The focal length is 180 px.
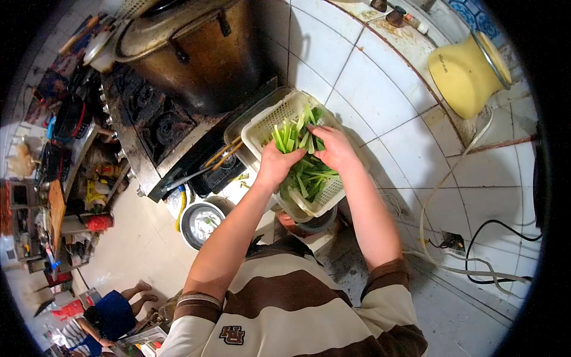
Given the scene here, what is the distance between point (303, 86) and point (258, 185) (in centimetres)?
33.4

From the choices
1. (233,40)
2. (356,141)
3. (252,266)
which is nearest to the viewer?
(233,40)

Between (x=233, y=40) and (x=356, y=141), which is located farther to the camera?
(x=356, y=141)

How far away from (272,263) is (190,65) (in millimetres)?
417

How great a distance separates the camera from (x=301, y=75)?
41.9 cm

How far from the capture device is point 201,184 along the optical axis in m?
0.572

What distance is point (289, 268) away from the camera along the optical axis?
35.9 centimetres

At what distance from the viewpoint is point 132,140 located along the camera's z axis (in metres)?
0.478

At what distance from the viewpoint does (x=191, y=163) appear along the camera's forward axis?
53.1 cm

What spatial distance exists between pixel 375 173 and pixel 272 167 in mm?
324

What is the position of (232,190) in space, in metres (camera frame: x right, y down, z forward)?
(-0.115, 0.010, 0.574)

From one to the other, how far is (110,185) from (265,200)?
170.1 cm

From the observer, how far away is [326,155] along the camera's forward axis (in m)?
0.380

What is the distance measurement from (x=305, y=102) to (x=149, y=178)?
0.515 m

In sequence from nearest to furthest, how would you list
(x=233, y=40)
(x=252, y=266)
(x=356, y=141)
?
(x=233, y=40) → (x=252, y=266) → (x=356, y=141)

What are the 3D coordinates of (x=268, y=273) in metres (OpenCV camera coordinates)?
(-0.001, 0.178, 0.350)

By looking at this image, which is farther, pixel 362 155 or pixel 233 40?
pixel 362 155

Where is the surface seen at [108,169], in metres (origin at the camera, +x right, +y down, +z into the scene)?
(-1.478, -0.163, 1.183)

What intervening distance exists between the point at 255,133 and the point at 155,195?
37.3 centimetres

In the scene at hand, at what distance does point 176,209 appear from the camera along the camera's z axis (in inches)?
23.46

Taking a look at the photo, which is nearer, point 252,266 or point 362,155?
point 252,266

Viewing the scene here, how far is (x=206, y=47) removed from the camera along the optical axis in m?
0.210

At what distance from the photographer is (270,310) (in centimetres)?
24.4
